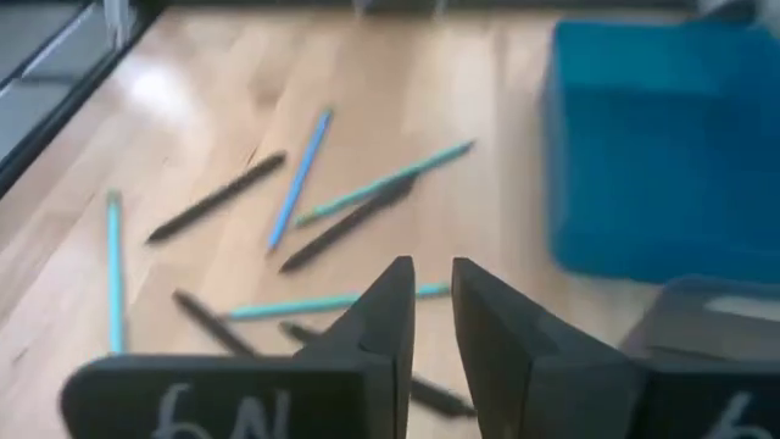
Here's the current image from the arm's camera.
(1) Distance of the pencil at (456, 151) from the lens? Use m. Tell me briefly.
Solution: Maybe 0.376 m.
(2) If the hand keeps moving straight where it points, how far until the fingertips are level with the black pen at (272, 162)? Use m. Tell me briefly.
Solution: About 0.275 m, forward only.
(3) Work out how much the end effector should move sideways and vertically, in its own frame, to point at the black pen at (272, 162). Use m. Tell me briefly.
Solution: It's 0.124 m left and 0.029 m down.
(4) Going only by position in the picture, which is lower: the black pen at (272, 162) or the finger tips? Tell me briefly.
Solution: In the picture, the finger tips appear lower than the black pen at (272, 162).
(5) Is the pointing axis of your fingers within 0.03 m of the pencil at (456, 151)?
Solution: no
